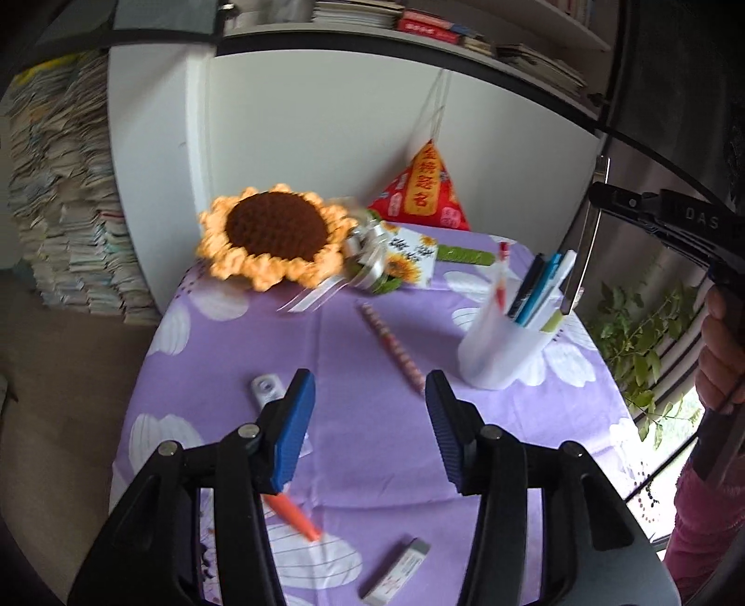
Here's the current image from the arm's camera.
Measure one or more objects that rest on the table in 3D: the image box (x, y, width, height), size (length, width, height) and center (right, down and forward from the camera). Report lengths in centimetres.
1. white pen holder: [458, 296, 100, 94], [6.9, 2.5, 8.5], [11.3, 4.9, 24.3] cm

